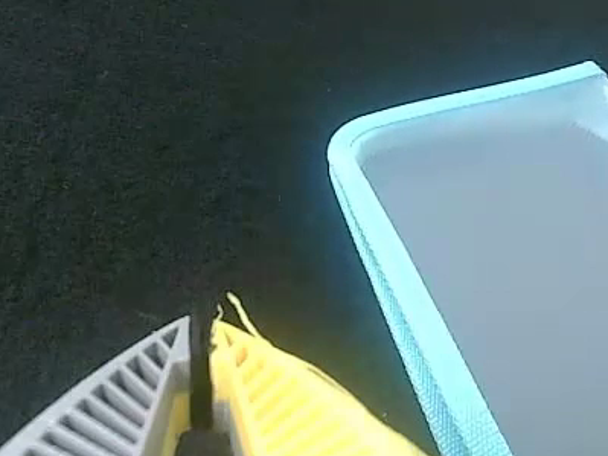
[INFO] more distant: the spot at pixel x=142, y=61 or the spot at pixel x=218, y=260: The spot at pixel x=142, y=61.
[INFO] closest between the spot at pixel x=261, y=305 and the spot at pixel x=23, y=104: The spot at pixel x=261, y=305.
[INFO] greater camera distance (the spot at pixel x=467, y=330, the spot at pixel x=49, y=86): The spot at pixel x=49, y=86.
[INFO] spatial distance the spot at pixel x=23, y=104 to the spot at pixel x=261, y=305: 195 mm.
